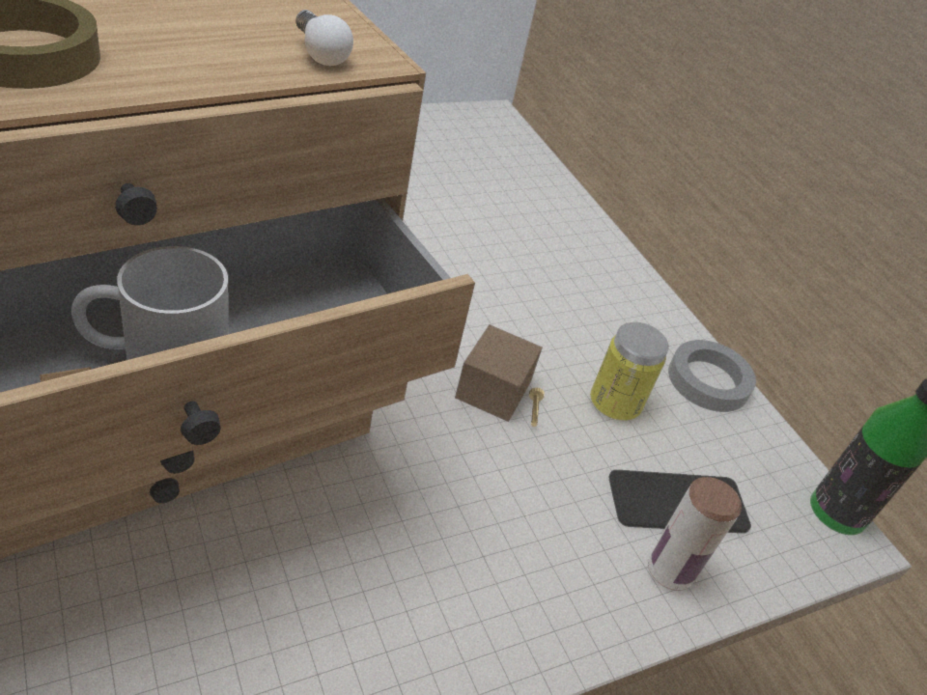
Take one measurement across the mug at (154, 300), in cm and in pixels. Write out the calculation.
Actual size ≈ 11.8 cm
Opposite edges: (73, 321), (227, 282)
Size in pixels = √((227 − 73)² + (321 − 282)²) = 159 px
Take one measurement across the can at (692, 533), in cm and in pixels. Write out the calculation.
Actual size ≈ 5.0 cm
Opposite edges: (671, 519), (715, 548)
Size in pixels = √((715 − 671)² + (548 − 519)²) = 53 px
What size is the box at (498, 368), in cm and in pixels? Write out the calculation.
Actual size ≈ 9.9 cm
Opposite edges: (481, 408), (513, 335)
Size in pixels = √((513 − 481)² + (408 − 335)²) = 80 px
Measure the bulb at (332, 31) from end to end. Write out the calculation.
Actual size ≈ 3.5 cm
Opposite edges: (305, 43), (348, 25)
Size in pixels = √((348 − 305)² + (43 − 25)²) = 47 px
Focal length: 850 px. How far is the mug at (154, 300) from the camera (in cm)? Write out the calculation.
Distance = focal length × actual size / size in pixels = 850 × 11.8 / 159 = 63.1 cm
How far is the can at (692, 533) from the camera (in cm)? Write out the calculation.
Distance = focal length × actual size / size in pixels = 850 × 5.0 / 53 = 80.2 cm
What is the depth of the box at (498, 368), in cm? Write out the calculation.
Distance = focal length × actual size / size in pixels = 850 × 9.9 / 80 = 105.2 cm
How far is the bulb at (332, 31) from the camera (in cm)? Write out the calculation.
Distance = focal length × actual size / size in pixels = 850 × 3.5 / 47 = 63.3 cm
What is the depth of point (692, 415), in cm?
110.4
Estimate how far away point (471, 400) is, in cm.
103.9
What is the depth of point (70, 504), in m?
0.710
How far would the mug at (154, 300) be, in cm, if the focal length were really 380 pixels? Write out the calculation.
Distance = focal length × actual size / size in pixels = 380 × 11.8 / 159 = 28.2 cm
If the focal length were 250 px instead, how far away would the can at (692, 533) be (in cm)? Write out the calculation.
Distance = focal length × actual size / size in pixels = 250 × 5.0 / 53 = 23.6 cm
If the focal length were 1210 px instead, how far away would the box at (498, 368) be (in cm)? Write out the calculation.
Distance = focal length × actual size / size in pixels = 1210 × 9.9 / 80 = 149.7 cm
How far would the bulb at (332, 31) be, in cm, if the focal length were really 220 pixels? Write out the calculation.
Distance = focal length × actual size / size in pixels = 220 × 3.5 / 47 = 16.4 cm
